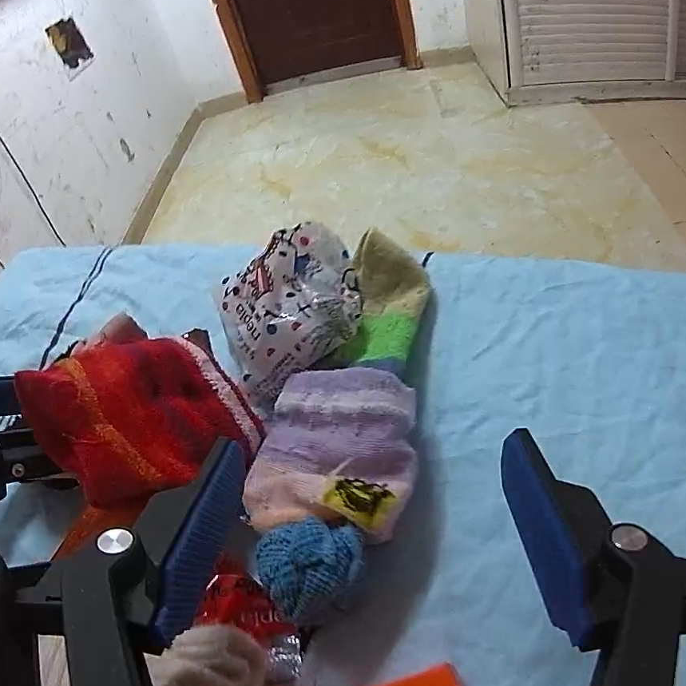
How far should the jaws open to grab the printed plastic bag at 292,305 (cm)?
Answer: 6cm
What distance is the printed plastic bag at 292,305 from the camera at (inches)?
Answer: 7in
